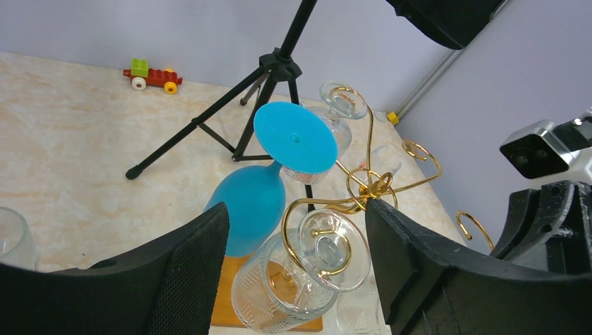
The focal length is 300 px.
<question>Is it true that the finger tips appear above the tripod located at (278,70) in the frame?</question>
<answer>no</answer>
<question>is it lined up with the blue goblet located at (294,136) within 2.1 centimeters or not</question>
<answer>no</answer>
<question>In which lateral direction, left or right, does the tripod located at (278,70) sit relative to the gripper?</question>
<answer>left</answer>
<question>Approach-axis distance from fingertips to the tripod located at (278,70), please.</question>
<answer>32.0 centimeters</answer>
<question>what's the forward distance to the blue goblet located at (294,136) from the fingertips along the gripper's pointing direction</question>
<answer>9.6 centimeters</answer>
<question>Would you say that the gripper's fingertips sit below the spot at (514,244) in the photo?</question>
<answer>no</answer>
